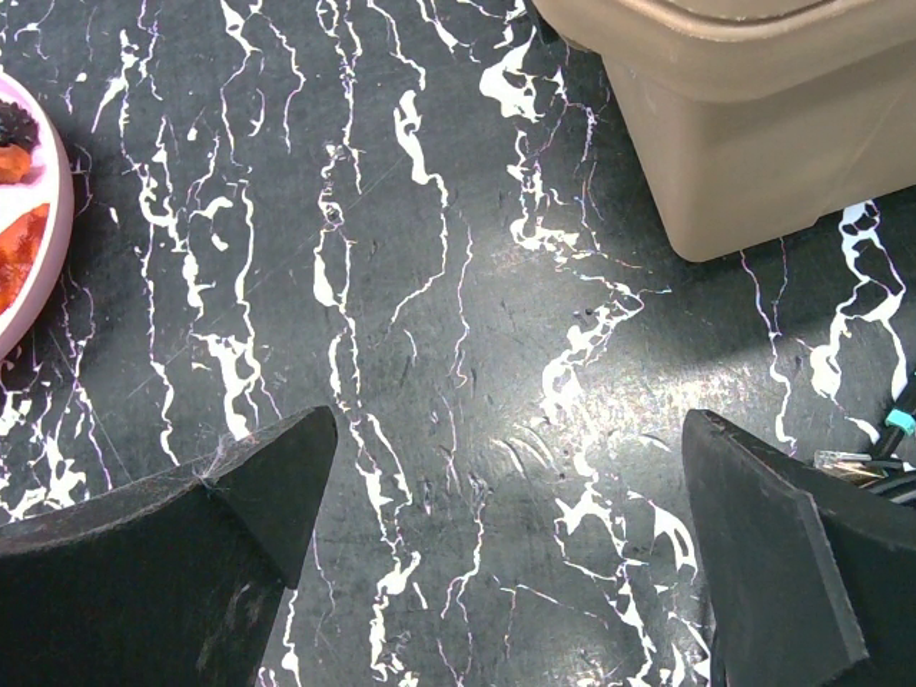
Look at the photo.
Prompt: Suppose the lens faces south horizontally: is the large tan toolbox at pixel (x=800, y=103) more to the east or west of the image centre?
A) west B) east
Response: A) west

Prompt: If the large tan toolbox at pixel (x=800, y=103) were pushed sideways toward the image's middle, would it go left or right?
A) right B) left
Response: B) left

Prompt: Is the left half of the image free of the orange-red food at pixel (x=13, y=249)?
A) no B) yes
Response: A) no

